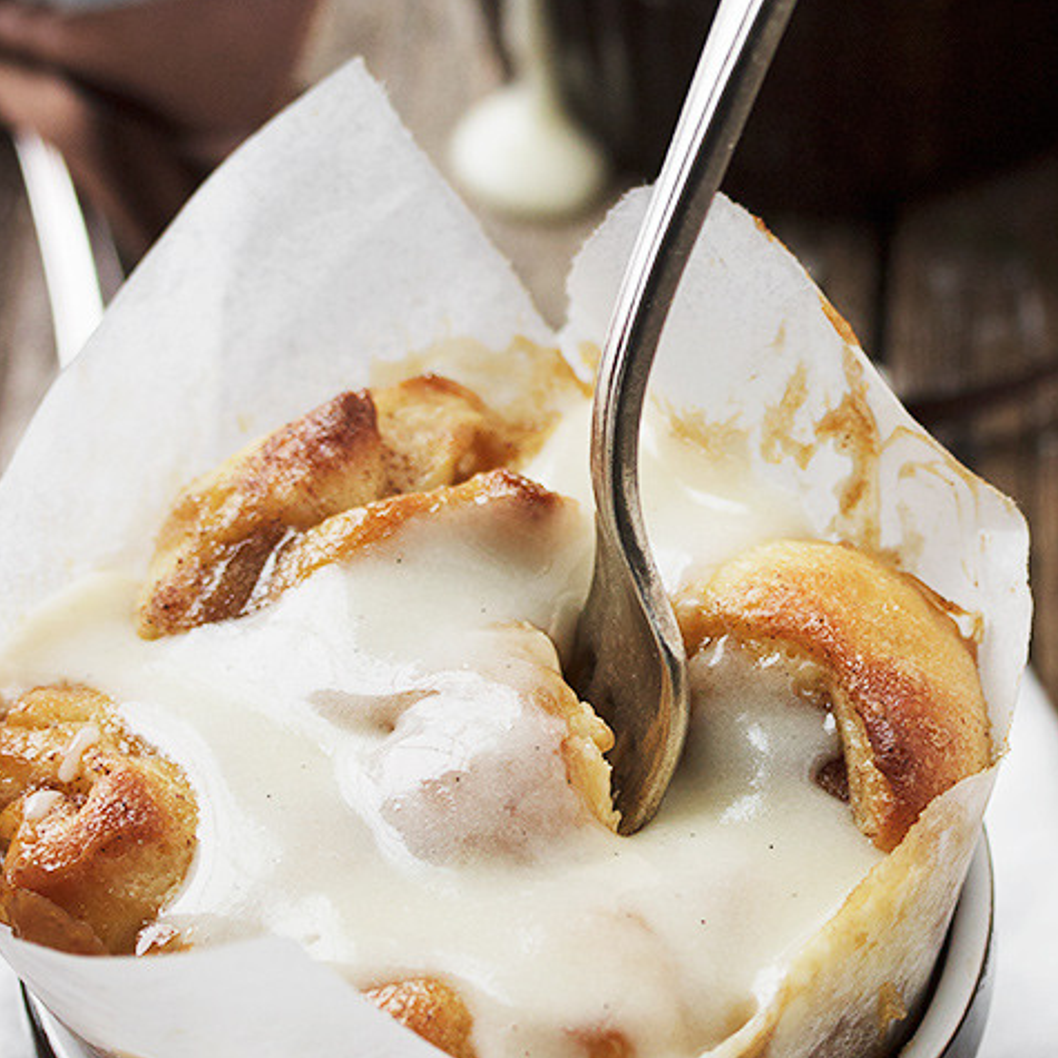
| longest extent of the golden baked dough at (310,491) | 40 mm |
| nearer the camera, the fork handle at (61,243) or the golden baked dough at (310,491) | the golden baked dough |
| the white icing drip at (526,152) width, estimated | 22 mm |
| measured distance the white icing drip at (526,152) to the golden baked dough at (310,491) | 171 mm |
